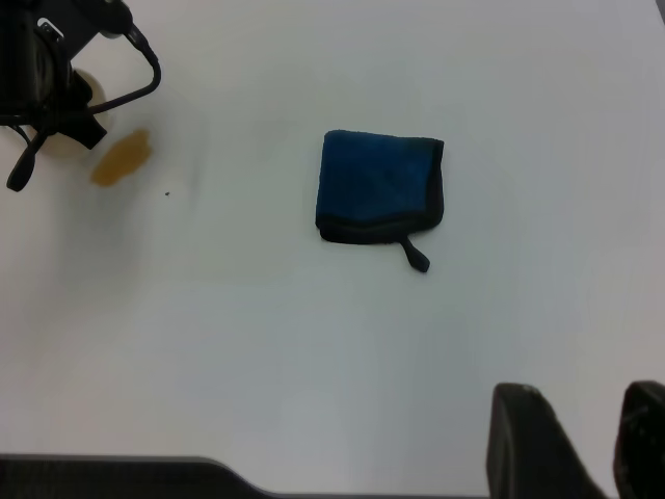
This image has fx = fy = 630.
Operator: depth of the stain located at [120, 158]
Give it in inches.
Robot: ~24.8 inches
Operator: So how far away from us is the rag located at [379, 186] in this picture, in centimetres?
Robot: ~58.2 centimetres
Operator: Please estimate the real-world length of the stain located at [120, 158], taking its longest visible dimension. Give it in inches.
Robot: ~2.6 inches
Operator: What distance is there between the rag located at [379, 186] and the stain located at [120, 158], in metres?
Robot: ~0.260 metres
